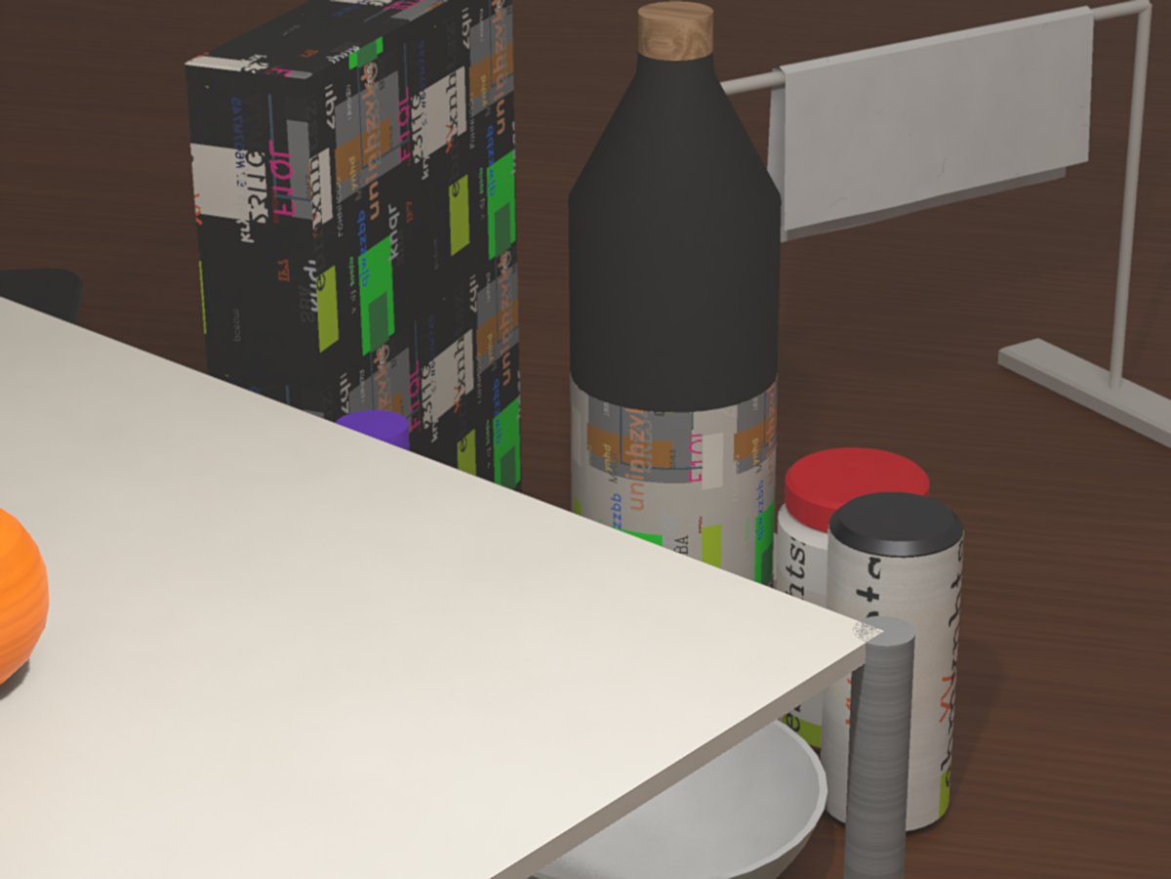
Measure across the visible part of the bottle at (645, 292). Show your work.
Real size ≈ 8.6 cm
Edge pixels: (569, 291), (779, 296)
Size in the image = sqrt((779 - 569)^2 + (296 - 291)^2) = 210 px
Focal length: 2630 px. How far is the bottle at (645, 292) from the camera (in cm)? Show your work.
Distance from the camera = focal length * real size / size in the image = 2630 * 8.6 / 210 = 107.7 cm
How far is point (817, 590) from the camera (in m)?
1.09
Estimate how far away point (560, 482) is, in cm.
137.9
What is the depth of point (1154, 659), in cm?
120.2
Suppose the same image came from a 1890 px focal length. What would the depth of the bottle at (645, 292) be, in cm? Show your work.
Distance from the camera = focal length * real size / size in the image = 1890 * 8.6 / 210 = 77.4 cm
